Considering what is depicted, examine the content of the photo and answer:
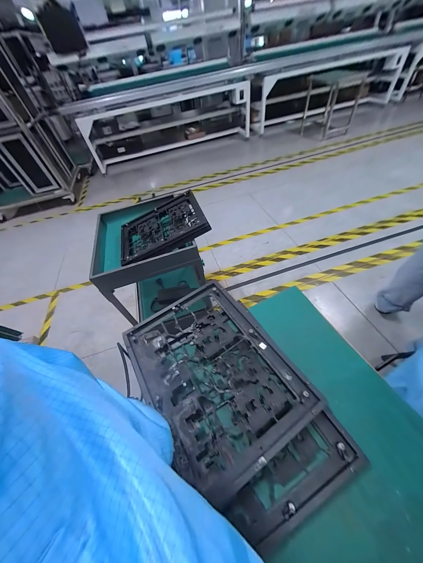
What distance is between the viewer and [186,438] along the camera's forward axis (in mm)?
326

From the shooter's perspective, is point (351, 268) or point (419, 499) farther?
point (351, 268)

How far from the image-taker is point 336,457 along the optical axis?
30.1 cm

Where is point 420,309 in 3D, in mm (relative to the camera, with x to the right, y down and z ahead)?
(1103, 149, 1037)

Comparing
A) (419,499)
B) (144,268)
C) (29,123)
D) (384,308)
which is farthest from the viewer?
(29,123)

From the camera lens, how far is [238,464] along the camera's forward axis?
295mm

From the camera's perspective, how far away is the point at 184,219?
2.522 feet

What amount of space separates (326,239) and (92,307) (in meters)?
1.84

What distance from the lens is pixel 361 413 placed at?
0.34m

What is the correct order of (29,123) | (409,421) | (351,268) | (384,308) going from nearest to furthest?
1. (409,421)
2. (384,308)
3. (351,268)
4. (29,123)

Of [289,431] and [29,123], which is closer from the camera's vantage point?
[289,431]

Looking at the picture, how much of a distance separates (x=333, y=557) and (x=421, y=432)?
21.2 cm

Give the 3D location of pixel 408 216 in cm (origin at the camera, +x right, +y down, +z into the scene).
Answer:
(164.5, -54.4, 164.5)

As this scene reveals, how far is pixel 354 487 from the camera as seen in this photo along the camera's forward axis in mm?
286

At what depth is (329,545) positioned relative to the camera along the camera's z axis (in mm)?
260

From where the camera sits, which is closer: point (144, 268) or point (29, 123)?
point (144, 268)

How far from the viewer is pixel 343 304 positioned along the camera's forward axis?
1148mm

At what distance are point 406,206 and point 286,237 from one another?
3.759 feet

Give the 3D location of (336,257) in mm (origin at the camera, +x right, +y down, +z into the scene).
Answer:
(888, -167, 1392)

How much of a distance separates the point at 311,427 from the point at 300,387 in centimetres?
6.4

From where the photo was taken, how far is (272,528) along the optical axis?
0.26m

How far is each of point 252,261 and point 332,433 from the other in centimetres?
122.1
